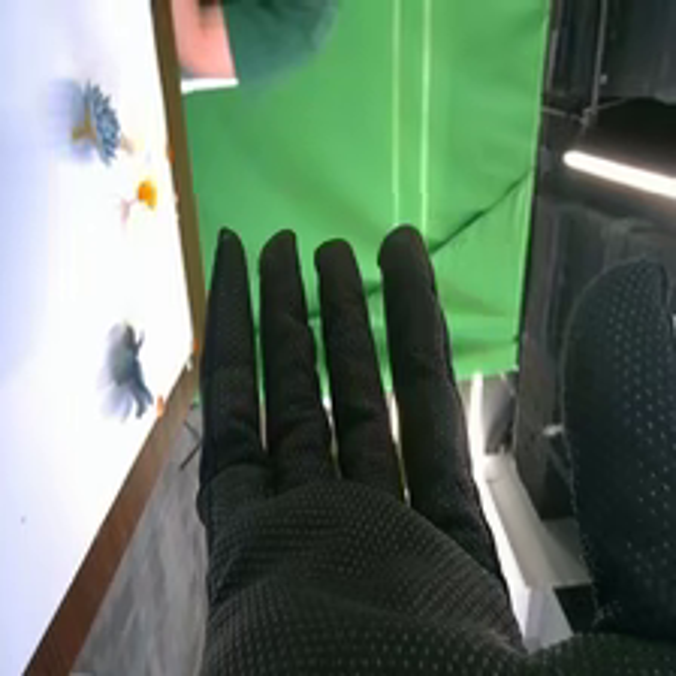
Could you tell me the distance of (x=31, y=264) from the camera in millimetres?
210

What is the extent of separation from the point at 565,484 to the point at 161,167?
11.055ft

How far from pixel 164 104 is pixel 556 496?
3400 millimetres

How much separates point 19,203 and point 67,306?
47mm

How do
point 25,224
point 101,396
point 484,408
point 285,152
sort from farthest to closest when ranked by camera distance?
point 484,408 > point 285,152 > point 101,396 > point 25,224

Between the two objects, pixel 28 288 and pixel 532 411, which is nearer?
pixel 28 288

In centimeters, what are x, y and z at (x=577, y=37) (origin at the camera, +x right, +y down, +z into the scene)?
(155.1, -110.0, 221.3)

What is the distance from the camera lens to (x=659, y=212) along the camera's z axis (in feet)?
5.696

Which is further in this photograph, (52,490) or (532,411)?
(532,411)

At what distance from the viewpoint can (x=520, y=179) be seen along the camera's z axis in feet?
4.471

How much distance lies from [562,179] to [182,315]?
107.55 inches

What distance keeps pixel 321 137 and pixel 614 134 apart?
73.68 inches

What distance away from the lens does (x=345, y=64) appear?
1.247m

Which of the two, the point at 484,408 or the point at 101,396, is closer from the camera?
the point at 101,396

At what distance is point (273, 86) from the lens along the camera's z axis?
4.125ft

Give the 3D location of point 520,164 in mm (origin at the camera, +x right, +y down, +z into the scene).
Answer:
(714, -384, 1349)

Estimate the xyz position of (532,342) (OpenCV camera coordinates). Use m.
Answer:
(1.606, 0.031, 2.845)

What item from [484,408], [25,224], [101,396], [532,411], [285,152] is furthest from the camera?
[484,408]

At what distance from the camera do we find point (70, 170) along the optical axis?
0.243m

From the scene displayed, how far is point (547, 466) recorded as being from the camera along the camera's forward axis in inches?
113.55

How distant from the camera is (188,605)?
1741 mm

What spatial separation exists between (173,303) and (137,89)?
0.130 metres

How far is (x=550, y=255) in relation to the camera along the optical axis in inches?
100.82
